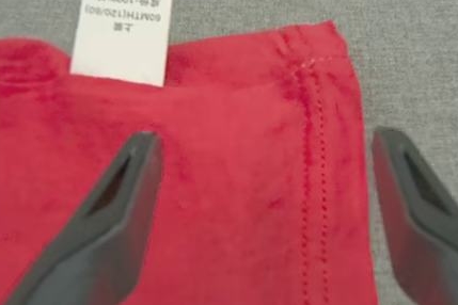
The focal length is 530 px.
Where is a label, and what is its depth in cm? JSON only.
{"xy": [125, 5], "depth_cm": 15.5}
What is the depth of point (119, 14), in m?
0.155
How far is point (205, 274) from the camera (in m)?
0.127
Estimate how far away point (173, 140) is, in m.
0.146
